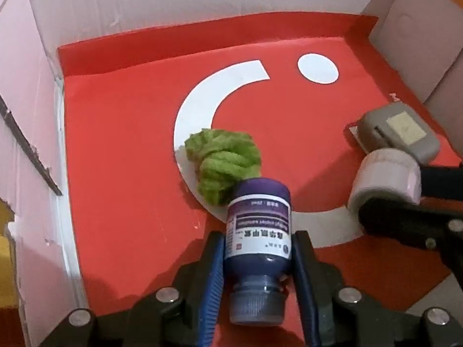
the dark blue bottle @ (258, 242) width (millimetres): 24
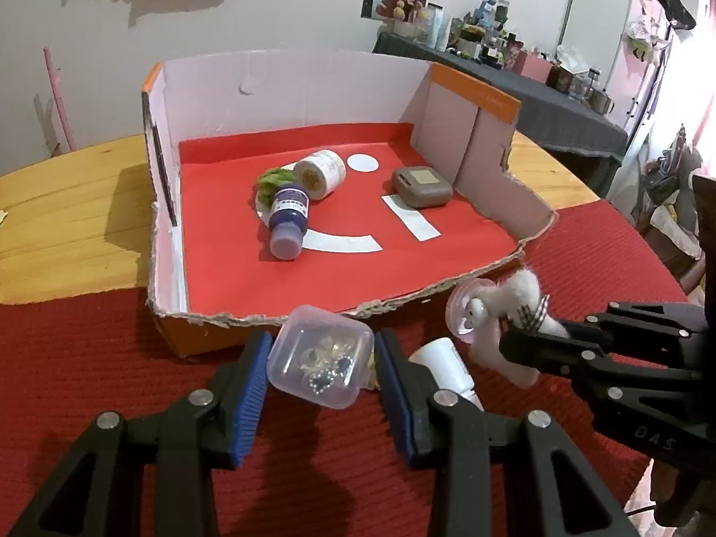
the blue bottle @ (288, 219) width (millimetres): 26
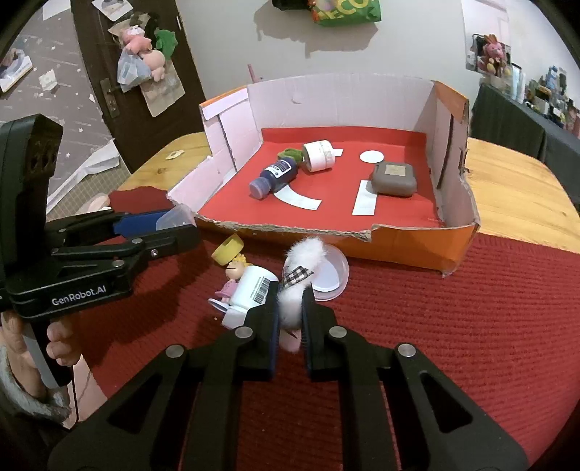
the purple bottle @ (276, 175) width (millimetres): 27
